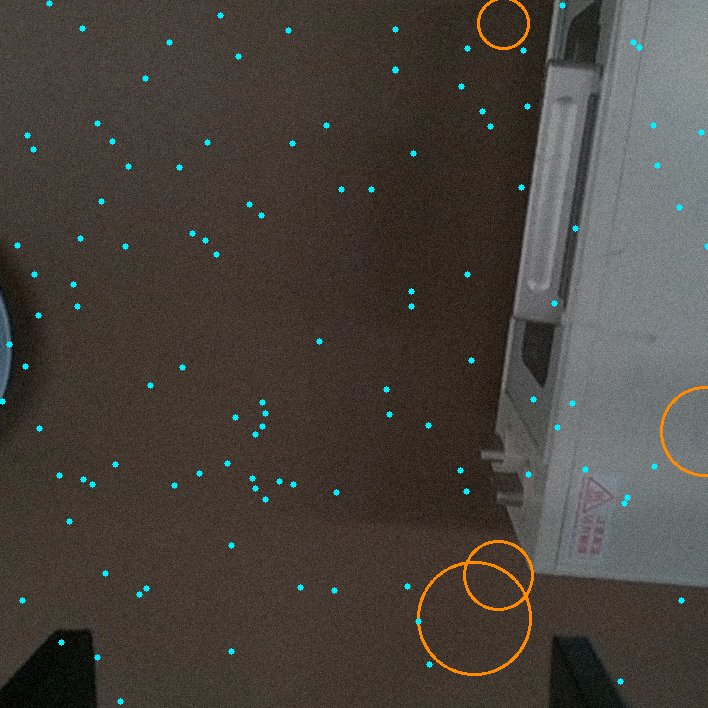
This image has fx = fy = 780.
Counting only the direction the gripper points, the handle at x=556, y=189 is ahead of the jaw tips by 26.1 cm.
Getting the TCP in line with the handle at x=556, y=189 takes 9.6 cm to the right and 11.4 cm up.
